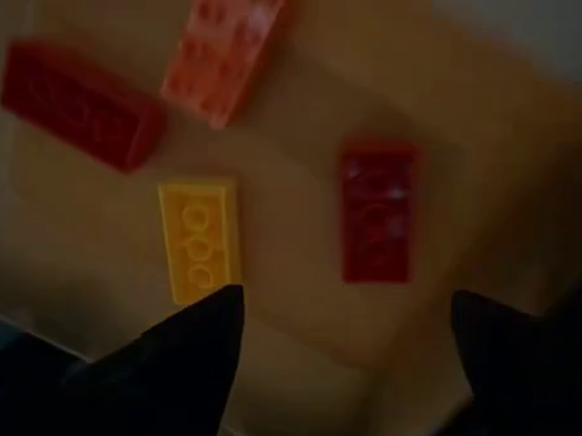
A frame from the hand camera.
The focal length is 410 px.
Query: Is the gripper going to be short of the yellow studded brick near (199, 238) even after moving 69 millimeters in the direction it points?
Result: Yes.
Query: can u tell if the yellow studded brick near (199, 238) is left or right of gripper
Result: Easy: left.
